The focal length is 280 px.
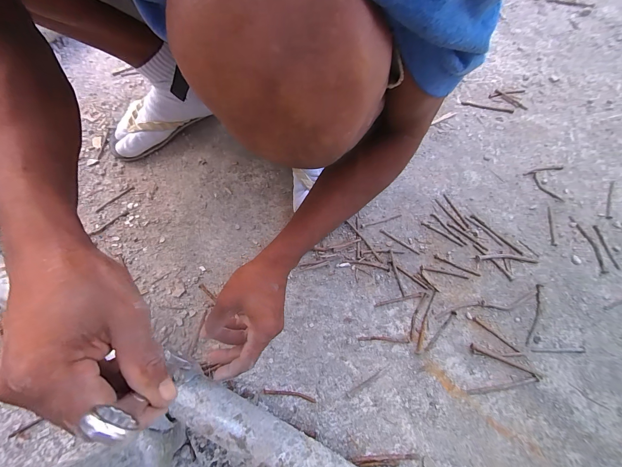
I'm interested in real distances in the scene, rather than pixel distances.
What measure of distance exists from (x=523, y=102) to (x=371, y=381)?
24.49 inches

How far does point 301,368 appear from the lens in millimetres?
403

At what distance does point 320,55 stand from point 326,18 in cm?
1.4

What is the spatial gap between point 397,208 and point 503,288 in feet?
0.68

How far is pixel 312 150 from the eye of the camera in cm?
16.3

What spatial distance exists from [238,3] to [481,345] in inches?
18.87

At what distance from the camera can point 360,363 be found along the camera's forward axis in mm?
403

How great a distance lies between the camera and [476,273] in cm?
45.1

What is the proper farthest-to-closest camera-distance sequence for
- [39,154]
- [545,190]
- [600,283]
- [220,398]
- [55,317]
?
[545,190] > [600,283] > [220,398] > [39,154] > [55,317]

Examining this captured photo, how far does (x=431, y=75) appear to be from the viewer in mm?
196

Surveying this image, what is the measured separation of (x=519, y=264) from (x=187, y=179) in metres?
0.59

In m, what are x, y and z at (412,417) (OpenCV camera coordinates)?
(0.137, 0.247, 0.378)

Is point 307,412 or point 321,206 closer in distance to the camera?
point 321,206

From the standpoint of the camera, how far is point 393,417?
14.89 inches

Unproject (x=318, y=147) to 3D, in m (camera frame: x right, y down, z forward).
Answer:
(0.004, -0.049, 0.161)

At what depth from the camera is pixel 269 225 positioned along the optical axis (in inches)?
19.00

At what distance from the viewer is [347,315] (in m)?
0.43

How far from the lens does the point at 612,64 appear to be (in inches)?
23.44

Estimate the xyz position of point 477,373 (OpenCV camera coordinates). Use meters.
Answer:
(0.235, 0.197, 0.395)

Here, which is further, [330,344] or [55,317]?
[330,344]

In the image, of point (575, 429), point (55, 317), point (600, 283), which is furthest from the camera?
point (600, 283)

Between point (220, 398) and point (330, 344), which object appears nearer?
point (220, 398)

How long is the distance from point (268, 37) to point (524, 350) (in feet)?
1.66
